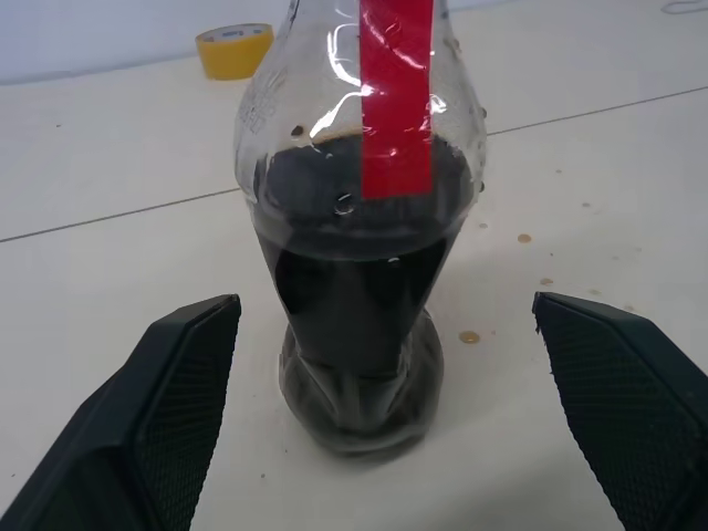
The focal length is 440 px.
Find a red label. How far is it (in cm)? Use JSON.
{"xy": [394, 89], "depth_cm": 7.1}
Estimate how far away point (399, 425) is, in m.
0.128
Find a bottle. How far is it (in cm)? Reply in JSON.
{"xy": [352, 243], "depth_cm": 7.6}
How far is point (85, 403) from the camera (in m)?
0.062
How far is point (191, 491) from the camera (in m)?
0.071
